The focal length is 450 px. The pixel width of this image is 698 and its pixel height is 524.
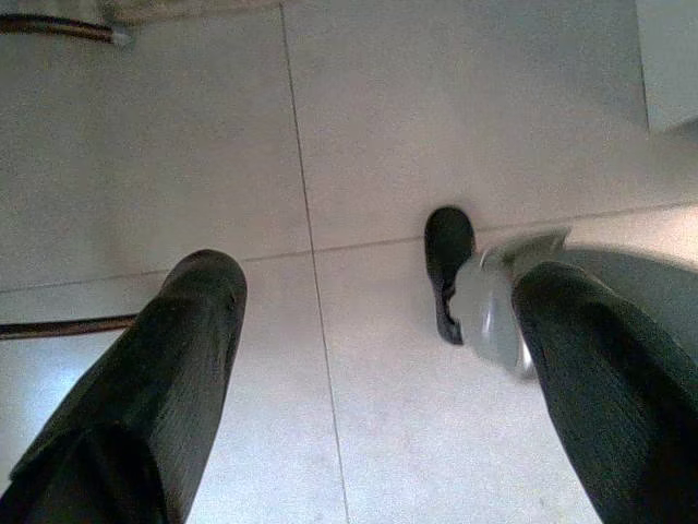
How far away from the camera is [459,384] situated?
2.078ft

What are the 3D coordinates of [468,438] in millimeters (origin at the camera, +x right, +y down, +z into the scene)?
(168, 254, 638)

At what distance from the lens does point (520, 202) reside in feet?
2.03

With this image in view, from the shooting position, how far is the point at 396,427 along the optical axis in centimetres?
64.1

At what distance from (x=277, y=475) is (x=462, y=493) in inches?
10.69

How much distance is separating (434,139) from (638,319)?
57.5cm

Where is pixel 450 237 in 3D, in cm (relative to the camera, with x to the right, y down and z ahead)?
(13.3, -3.3, 59.7)

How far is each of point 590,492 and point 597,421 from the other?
1.5cm

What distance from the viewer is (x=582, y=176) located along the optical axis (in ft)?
2.02

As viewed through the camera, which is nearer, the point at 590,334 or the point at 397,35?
the point at 590,334

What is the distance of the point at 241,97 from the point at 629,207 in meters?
0.56

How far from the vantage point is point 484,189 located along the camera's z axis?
618 mm

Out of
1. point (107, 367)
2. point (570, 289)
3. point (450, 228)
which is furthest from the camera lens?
point (450, 228)

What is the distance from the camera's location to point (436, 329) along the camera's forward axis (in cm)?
63.3

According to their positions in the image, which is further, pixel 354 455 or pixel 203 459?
pixel 354 455

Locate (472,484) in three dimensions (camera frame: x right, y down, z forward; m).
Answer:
(0.175, 0.321, 0.640)

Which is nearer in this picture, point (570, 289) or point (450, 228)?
point (570, 289)

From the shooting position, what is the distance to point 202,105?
0.62 metres

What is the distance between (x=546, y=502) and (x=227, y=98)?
0.74 metres

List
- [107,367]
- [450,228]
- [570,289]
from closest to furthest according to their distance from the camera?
[107,367]
[570,289]
[450,228]

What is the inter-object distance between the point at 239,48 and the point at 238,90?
0.188ft

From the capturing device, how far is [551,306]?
0.09 meters

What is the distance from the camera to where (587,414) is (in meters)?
0.07
